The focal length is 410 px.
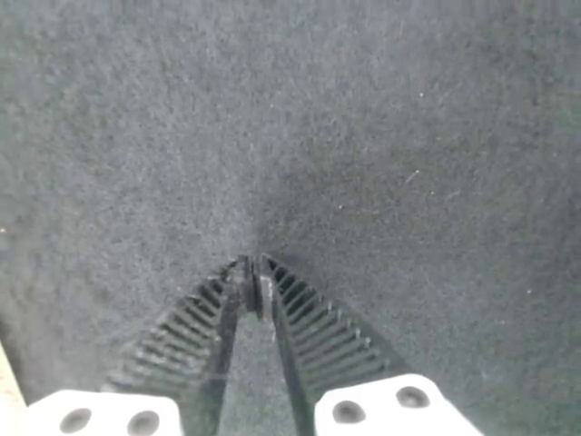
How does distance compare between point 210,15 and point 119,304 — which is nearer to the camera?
point 210,15

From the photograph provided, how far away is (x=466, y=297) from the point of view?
12.8 cm

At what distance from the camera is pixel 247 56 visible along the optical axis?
115mm

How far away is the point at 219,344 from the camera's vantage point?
0.09m

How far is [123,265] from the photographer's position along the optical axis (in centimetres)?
13.1

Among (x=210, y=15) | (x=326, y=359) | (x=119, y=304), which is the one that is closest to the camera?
(x=326, y=359)

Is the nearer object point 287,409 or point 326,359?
point 326,359

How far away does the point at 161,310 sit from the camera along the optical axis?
0.437 ft

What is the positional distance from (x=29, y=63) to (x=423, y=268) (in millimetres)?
130

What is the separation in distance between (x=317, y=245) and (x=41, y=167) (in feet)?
0.28

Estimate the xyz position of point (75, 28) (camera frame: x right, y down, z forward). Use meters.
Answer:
(-0.059, -0.051, 0.116)

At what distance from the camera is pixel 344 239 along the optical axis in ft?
0.41

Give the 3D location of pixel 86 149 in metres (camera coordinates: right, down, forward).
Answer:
(-0.059, -0.019, 0.123)

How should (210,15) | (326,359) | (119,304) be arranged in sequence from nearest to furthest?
1. (326,359)
2. (210,15)
3. (119,304)

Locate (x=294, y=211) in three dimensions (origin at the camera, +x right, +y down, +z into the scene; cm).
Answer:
(0.3, 0.0, 12.4)

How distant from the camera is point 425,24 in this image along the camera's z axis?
112 millimetres

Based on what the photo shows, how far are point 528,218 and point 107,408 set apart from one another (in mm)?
119

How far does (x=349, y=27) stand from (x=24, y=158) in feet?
0.34

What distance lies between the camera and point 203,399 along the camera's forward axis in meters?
0.08

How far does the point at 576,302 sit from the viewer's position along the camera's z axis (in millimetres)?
128

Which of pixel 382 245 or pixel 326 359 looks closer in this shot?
pixel 326 359

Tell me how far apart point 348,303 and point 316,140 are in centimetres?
5.2
